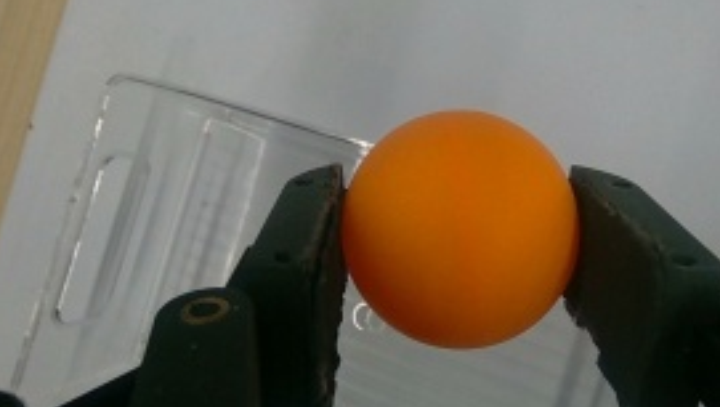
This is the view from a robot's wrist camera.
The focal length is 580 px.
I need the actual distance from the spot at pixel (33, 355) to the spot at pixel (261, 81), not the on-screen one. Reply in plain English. The distance is about 0.234 m.
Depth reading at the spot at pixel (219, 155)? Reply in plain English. 0.342 m from the camera.
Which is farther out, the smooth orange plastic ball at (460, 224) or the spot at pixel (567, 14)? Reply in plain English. The spot at pixel (567, 14), it's more distant.
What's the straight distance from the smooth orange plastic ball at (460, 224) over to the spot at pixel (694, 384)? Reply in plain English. approx 0.034 m
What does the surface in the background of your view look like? It is a plain, pale grey or whitish surface, with a strip of light wood color at the left edge.
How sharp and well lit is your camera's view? The view is somewhat soft and low in detail, with dull but even lighting.
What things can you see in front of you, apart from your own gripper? An orange ball and a clear plastic object
